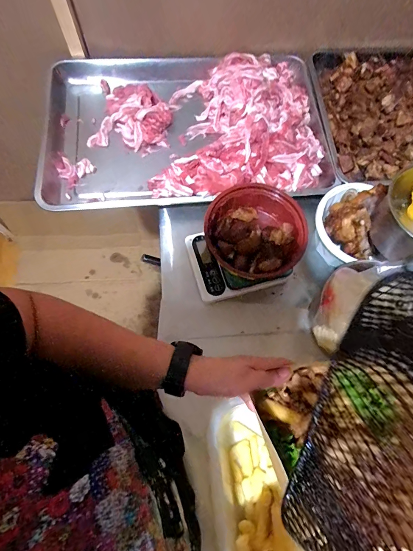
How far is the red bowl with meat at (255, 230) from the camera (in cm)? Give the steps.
Endpoints: (243, 185), (243, 287)
Actual size ≈ 18.5 cm
Apparent size = 287 − 185 = 102 px
Focal length ≈ 300 px
Depth = focal length × actual size / apparent size = 300 × 18.5 / 102 = 54.4 cm
